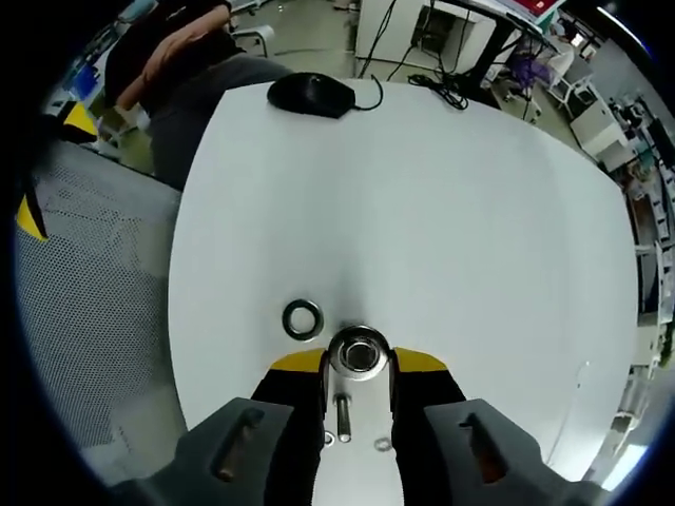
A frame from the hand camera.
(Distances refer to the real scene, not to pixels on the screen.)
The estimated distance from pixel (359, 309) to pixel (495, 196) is 0.203 m.
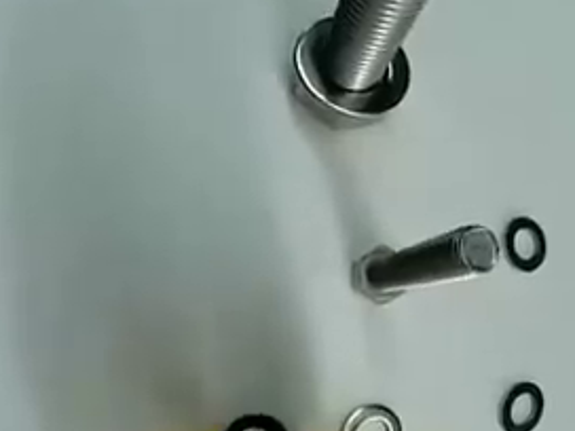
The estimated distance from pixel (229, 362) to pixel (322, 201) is 0.055 m.
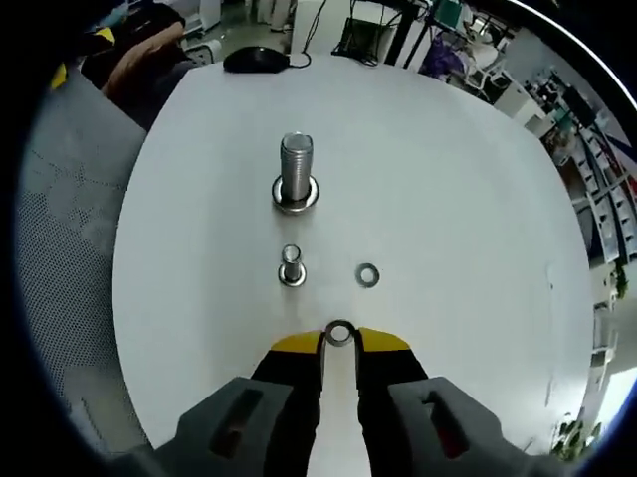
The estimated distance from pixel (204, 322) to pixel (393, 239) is 0.166 m.
